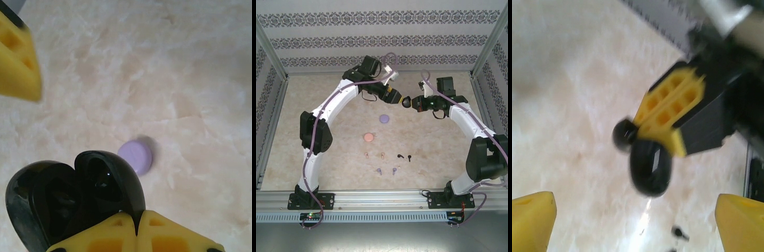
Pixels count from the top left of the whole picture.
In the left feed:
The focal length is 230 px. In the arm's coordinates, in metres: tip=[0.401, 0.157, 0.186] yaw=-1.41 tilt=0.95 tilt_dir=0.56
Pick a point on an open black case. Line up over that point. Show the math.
Open black case: at (68, 199)
Going straight down, the gripper lands at: (214, 229)
Offset right in the image ≈ -0.015 m
Offset up in the image ≈ 0.007 m
Image right, in the arm's axes = (cos(yaw), sin(yaw)) = (cos(-1.41), sin(-1.41)) = (0.160, -0.987)
Image up, in the arm's axes = (-sin(yaw), cos(yaw)) = (0.987, 0.160)
Move = offset right × image right + offset up × image up = -0.015 × (0.160, -0.987) + 0.007 × (0.987, 0.160) = (0.005, 0.016) m
Target = tip + move = (0.401, 0.157) + (0.005, 0.016) = (0.406, 0.173) m
Length of the move = √(0.005² + 0.016²) = 0.017 m
Already lined up (within 0.02 m)? 0.017 < 0.02, so yes
